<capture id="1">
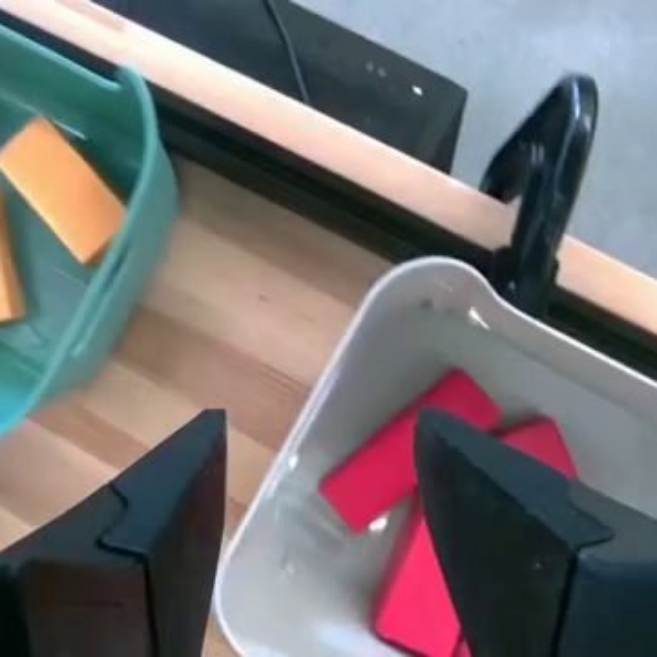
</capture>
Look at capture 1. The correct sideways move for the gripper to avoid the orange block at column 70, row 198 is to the right.
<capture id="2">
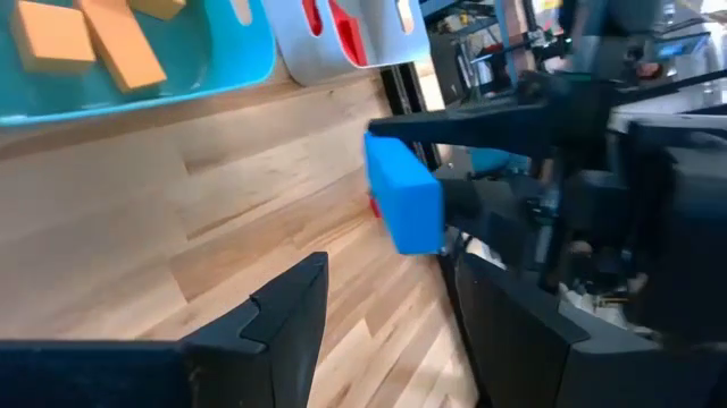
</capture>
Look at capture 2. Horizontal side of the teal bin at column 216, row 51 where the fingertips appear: right
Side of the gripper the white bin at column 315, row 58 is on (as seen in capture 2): left
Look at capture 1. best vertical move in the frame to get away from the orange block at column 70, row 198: down
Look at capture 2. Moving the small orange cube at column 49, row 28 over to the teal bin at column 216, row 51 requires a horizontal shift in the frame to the right.
